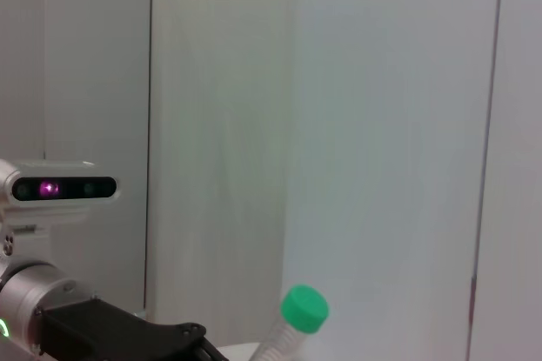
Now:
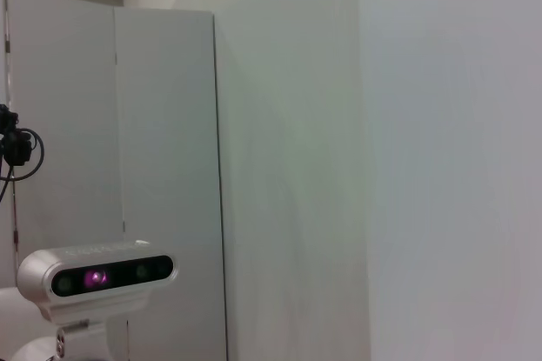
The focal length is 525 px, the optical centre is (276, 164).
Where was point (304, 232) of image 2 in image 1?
[229, 175]
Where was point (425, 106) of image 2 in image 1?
[351, 64]
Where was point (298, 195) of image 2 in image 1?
[227, 140]
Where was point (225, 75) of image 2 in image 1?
[161, 14]
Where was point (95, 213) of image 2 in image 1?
[16, 142]
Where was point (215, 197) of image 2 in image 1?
[143, 137]
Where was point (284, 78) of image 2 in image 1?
[222, 24]
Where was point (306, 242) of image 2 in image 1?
[231, 184]
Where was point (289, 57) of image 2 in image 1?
[228, 4]
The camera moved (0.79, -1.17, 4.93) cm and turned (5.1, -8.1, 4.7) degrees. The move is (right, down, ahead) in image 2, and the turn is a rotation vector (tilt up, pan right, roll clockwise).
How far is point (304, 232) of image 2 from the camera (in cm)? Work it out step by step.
Same point in image 1: (229, 175)
Lens distortion: small
Without the rotation = (229, 175) rotated by (-5.1, 8.1, -4.7) degrees = (306, 223)
Disparity in y = 223 − 232 = -9 px, too small to triangulate
Depth ≈ 103.2 cm
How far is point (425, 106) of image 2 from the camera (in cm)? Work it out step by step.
Same point in image 1: (351, 64)
Lens distortion: small
Without the rotation = (351, 64) rotated by (-5.1, 8.1, -4.7) degrees = (420, 101)
Disparity in x = 420 − 425 = -5 px, too small to triangulate
Depth ≈ 61.9 cm
